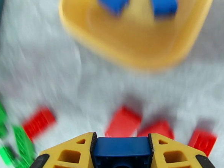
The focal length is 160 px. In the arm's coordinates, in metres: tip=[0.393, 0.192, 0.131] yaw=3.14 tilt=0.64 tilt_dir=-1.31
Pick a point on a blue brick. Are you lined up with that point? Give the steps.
Blue brick: at (122, 151)
Going straight down, the gripper lands at: (124, 141)
Error right in the image ≈ 0.003 m
Error up in the image ≈ 0.004 m
Image right, in the arm's axes = (cos(yaw), sin(yaw)) = (cos(3.14), sin(3.14)) = (-1.000, 0.002)
Image up, in the arm's axes = (-sin(yaw), cos(yaw)) = (-0.002, -1.000)
Move = error right × image right + error up × image up = 0.003 × (-1.000, 0.002) + 0.004 × (-0.002, -1.000) = (-0.003, -0.004) m
Goal = tip + move = (0.393, 0.192) + (-0.003, -0.004) = (0.390, 0.188) m
Distance to move = √((-0.003)² + (-0.004)²) = 0.005 m
Lined up (within 0.02 m)? 0.005 < 0.02, so yes
